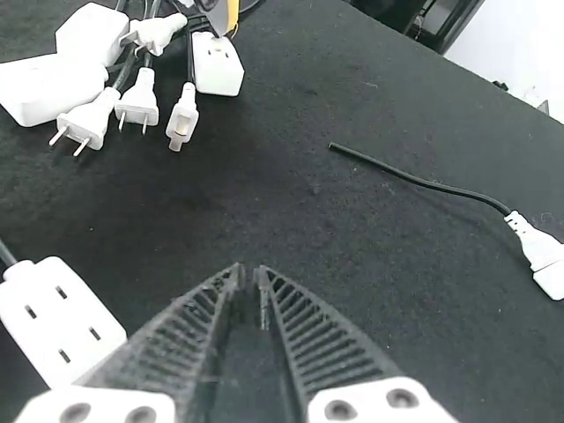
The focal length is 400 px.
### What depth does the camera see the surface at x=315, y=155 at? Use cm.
27.1 centimetres.

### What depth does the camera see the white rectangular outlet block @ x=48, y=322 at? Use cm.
16.2 centimetres.

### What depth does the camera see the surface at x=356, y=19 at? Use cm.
37.9 centimetres.

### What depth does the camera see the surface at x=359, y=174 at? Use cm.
27.4 centimetres.

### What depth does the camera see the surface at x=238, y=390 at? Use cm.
17.8 centimetres.

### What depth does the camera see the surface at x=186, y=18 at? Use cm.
28.4 centimetres.

